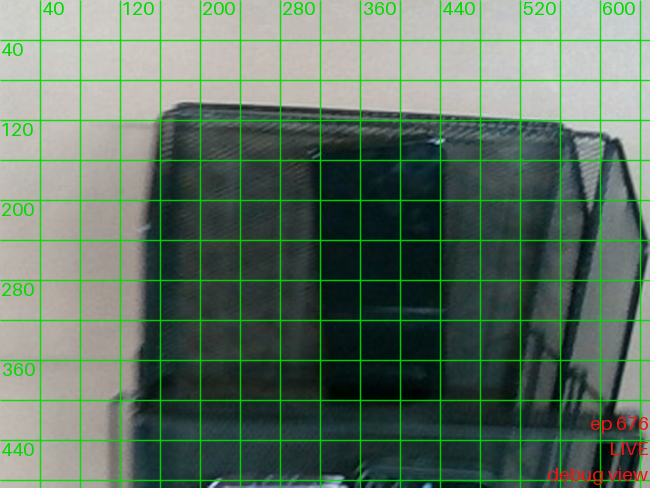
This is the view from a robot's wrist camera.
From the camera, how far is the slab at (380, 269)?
47.6 cm
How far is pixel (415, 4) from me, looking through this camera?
46.5 cm
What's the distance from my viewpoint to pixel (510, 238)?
50.2 cm
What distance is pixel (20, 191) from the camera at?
45.9 cm
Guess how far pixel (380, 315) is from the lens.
48.3 cm
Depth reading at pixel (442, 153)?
46.6 cm
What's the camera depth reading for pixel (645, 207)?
51.3 cm
